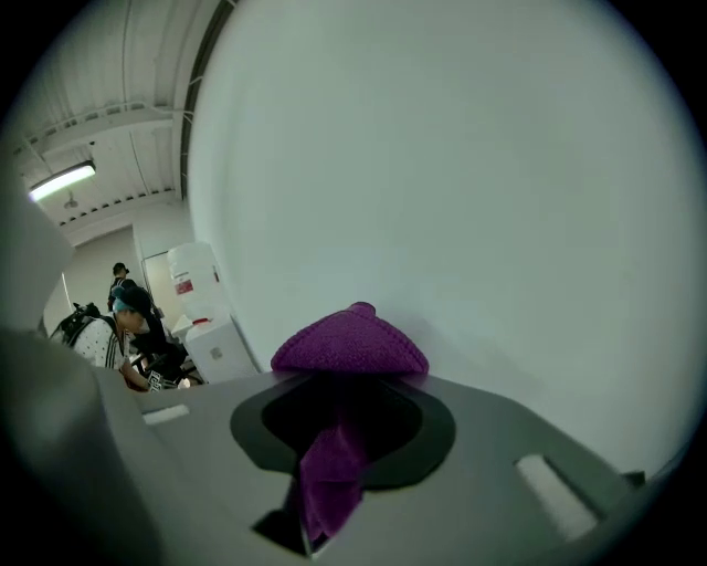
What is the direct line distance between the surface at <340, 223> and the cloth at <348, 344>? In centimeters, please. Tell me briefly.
About 11.2 centimetres, straight-line.
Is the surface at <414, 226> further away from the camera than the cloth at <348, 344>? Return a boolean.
True
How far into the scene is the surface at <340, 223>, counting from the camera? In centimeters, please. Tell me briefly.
Somewhere near 15.5 centimetres.
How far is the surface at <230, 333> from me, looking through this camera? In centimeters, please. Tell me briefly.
The surface at <230, 333> sits about 81.2 centimetres away.
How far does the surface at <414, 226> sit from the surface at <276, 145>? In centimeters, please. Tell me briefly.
About 21.4 centimetres, straight-line.
